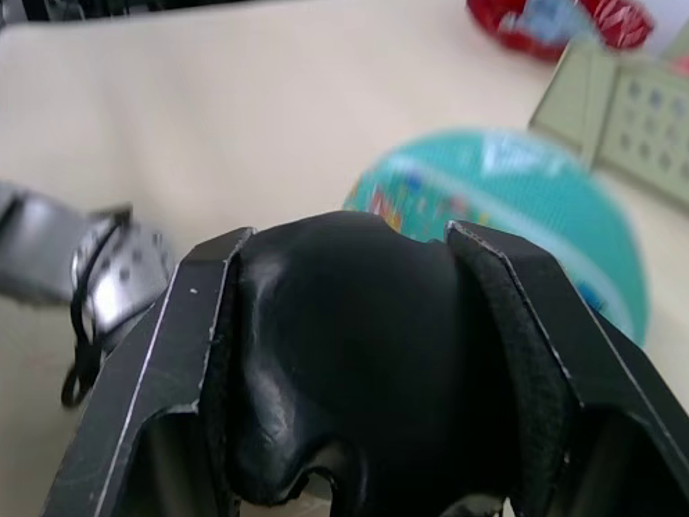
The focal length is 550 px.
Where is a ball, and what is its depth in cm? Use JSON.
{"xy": [513, 183], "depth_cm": 25.0}
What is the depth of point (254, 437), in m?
0.065
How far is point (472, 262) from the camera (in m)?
0.083
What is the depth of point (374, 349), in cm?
6.9
